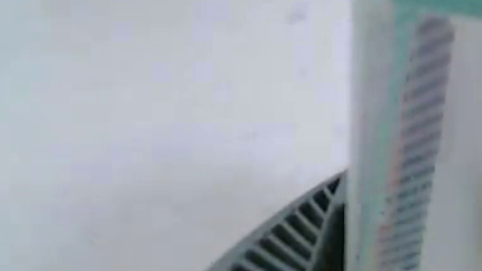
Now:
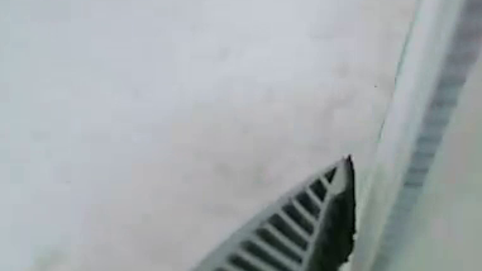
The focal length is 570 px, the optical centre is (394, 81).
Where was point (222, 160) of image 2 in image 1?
[240, 228]
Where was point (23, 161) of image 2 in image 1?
[51, 205]
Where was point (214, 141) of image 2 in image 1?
[235, 208]
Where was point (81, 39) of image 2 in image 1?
[121, 95]
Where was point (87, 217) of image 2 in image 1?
[107, 267]
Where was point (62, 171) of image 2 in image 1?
[88, 220]
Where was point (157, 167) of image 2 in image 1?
[179, 227]
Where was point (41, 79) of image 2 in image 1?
[78, 128]
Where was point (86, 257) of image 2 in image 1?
out of view
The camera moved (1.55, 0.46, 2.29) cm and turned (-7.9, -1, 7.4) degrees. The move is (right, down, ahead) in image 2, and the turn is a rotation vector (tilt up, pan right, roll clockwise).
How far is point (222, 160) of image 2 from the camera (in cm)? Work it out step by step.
Same point in image 1: (240, 228)
Lens distortion: small
Without the rotation = (240, 228) rotated by (7.9, 1, -7.4) degrees = (269, 164)
Shift in x = 269 − 222 = 47 px
Pixels from centre = 269 − 394 = -125 px
Depth = (focal length × move right − pixels from centre × move ahead) / shift = (570 × 1.55 − (-125) × 2.29) / 47 = (883.5 − (-286.25)) / 47 = 1169.75 / 47 = 24.9 cm
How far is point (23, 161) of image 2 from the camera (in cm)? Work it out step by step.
Same point in image 1: (51, 205)
Lens distortion: small
Without the rotation = (51, 205) rotated by (7.9, 1, -7.4) degrees = (86, 165)
Shift in x = 86 − 23 = 63 px
Pixels from centre = 86 − 394 = -308 px
Depth = (focal length × move right − pixels from centre × move ahead) / shift = (570 × 1.55 − (-308) × 2.29) / 63 = (883.5 − (-705.32)) / 63 = 1588.82 / 63 = 25.2 cm
